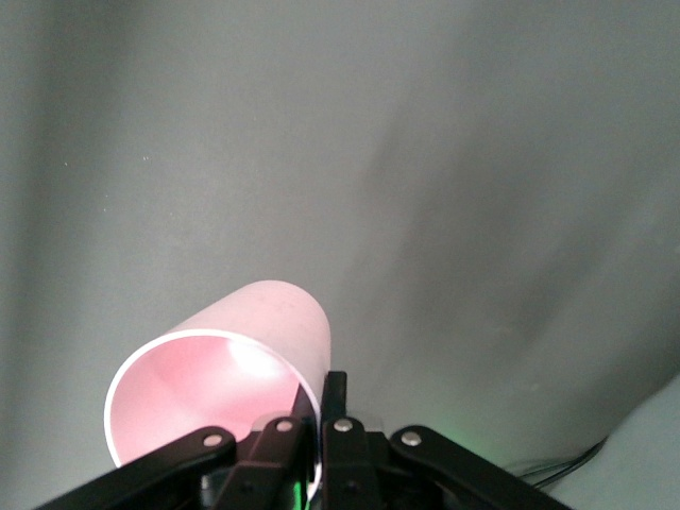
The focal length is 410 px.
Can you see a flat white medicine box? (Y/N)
N
Note to self: check how much farther the spot at (555,413) is from the camera than the spot at (176,230).
6.2 in
Checking: how far is the spot at (58,99) from my camera right now?
19.9 in
Camera distance of the cup near (228,383)?
7.5 in
